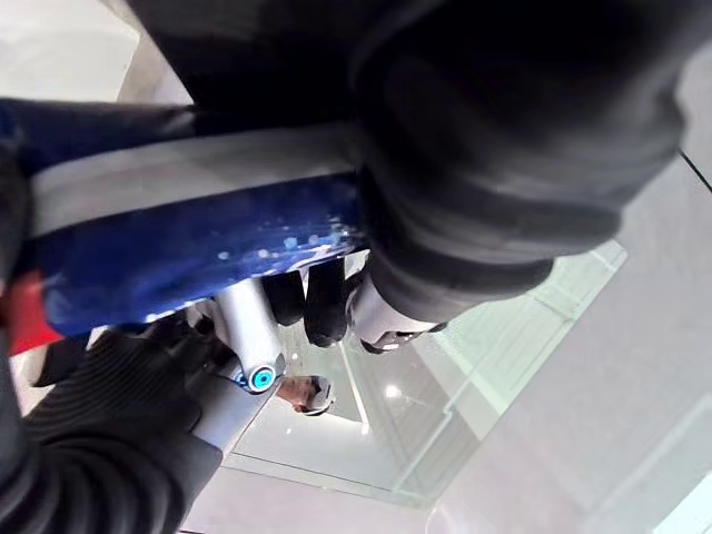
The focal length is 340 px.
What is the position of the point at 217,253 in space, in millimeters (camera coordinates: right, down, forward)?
(-31, -6, 72)

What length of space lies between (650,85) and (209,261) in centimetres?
7.7

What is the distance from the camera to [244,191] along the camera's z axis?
0.247 feet

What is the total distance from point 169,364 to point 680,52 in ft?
0.776

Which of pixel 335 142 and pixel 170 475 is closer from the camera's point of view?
pixel 335 142

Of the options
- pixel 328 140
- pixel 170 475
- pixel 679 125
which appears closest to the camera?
pixel 679 125

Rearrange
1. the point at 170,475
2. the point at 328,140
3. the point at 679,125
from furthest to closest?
the point at 170,475 > the point at 328,140 > the point at 679,125

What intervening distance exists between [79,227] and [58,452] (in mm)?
82

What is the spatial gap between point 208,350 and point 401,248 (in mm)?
175

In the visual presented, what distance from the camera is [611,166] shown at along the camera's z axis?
48mm

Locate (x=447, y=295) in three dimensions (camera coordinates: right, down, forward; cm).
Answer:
(1.7, 0.3, 7.1)

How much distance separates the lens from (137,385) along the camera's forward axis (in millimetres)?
194

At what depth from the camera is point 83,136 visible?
7.3 centimetres

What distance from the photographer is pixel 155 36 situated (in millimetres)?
68

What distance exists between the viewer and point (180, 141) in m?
0.080

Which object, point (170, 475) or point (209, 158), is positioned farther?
point (170, 475)

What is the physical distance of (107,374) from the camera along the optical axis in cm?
19.6

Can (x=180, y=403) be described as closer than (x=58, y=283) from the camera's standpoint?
No

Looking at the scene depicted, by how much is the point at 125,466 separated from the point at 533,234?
0.143m

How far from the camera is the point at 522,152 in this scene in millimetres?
50

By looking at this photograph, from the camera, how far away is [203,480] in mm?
191

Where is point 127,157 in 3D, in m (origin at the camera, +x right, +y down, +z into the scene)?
(-0.053, -0.027, 0.076)
